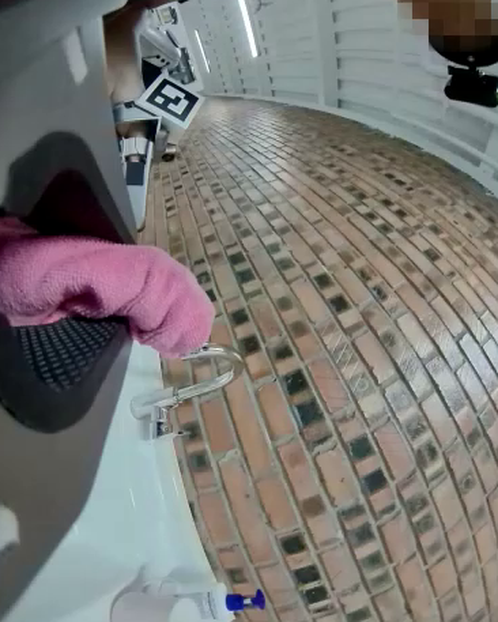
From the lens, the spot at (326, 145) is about 953mm away.
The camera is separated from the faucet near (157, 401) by 377mm.
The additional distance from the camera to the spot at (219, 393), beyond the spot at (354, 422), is 75mm.
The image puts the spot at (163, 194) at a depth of 949mm.
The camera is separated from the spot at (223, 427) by 412mm.
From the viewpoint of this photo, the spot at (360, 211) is 638mm away.
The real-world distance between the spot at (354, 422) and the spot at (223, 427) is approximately 263mm.
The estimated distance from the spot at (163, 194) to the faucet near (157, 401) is 1022mm.
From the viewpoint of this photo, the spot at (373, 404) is 377mm away.
